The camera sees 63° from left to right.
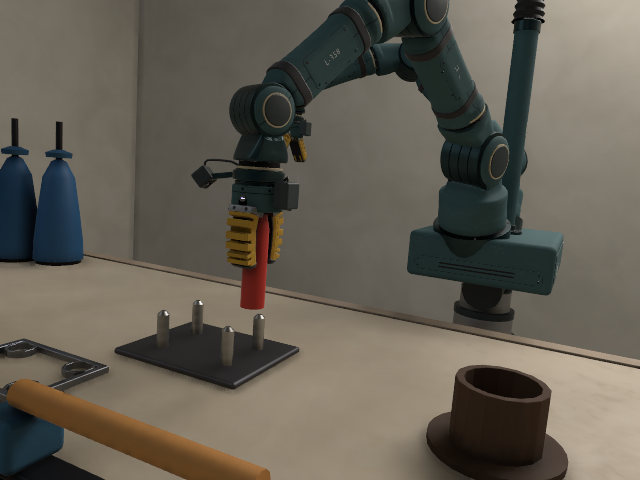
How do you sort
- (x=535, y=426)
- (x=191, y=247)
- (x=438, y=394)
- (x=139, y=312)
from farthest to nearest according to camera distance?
(x=191, y=247)
(x=139, y=312)
(x=438, y=394)
(x=535, y=426)

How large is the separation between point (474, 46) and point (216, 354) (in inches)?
94.37

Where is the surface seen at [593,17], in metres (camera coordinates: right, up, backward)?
(1.259, 1.024, -2.419)

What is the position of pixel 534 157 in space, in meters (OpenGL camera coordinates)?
(1.056, 0.406, -2.586)

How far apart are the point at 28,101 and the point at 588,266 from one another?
3137 millimetres

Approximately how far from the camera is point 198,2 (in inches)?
133.89

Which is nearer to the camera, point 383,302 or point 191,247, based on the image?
point 383,302

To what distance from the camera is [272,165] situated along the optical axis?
2.261 ft

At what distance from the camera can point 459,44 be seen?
8.844ft

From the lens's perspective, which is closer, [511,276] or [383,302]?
[511,276]

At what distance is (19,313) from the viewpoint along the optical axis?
3.065ft

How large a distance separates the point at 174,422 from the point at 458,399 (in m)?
0.318

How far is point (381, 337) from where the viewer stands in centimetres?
95.1

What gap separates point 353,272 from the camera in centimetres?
308.3

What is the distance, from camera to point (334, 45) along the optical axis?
0.721 m

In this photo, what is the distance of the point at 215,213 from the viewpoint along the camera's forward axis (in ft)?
11.469

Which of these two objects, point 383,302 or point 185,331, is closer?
point 185,331

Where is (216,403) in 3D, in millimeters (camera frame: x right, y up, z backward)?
(-128, -202, -648)

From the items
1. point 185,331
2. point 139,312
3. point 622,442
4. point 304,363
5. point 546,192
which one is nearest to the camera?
point 622,442

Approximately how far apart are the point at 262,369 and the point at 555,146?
7.417ft

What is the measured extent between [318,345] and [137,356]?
11.41 inches

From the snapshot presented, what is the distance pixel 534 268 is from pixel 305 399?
600mm

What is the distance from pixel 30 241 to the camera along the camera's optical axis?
1343 millimetres
